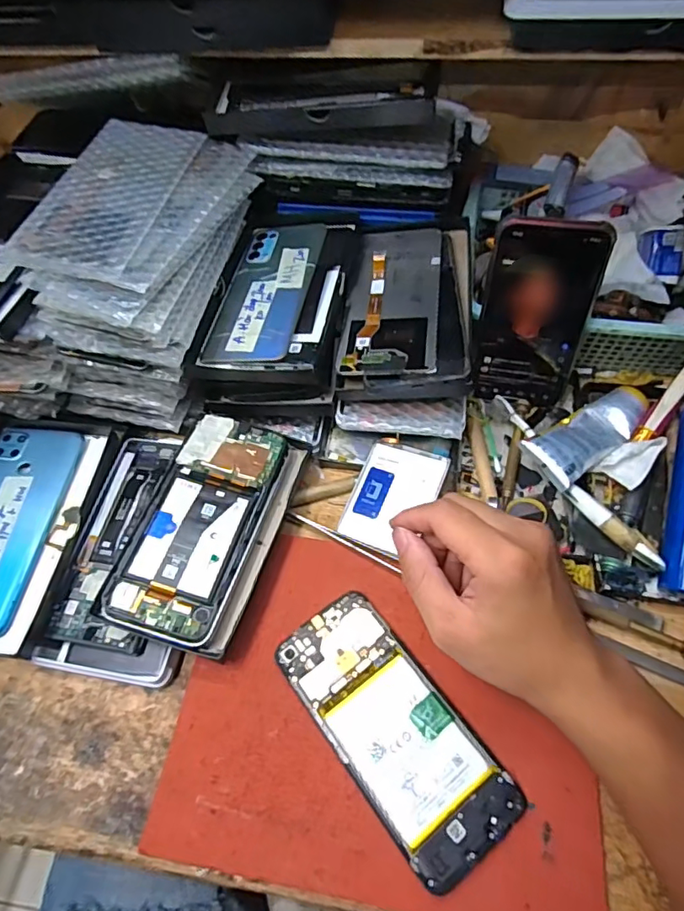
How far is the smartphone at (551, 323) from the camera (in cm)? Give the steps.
Edges: (561, 219), (511, 404)
Physical size across the view ≈ 14.4 cm
Size in the image = sqrt((561 - 511)^2 + (404 - 219)^2) = 192 px
Focal length ≈ 540 px
Depth = focal length * physical size / size in the image = 540 * 14.4 / 192 = 40.5 cm
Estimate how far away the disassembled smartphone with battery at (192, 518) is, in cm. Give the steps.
Edges: (239, 422), (149, 636)
Physical size across the view ≈ 16.5 cm
Size in the image = sqrt((239 - 149)^2 + (636 - 422)^2) = 232 px
Depth = focal length * physical size / size in the image = 540 * 16.5 / 232 = 38.4 cm
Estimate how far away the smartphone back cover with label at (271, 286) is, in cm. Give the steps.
Edges: (286, 226), (240, 364)
Physical size across the view ≈ 11.7 cm
Size in the image = sqrt((286 - 240)^2 + (364 - 226)^2) = 145 px
Depth = focal length * physical size / size in the image = 540 * 11.7 / 145 = 43.6 cm
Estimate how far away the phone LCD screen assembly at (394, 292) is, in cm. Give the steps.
Edges: (392, 231), (385, 376)
Physical size across the view ≈ 11.3 cm
Size in the image = sqrt((392 - 385)^2 + (376 - 231)^2) = 145 px
Depth = focal length * physical size / size in the image = 540 * 11.3 / 145 = 42.1 cm
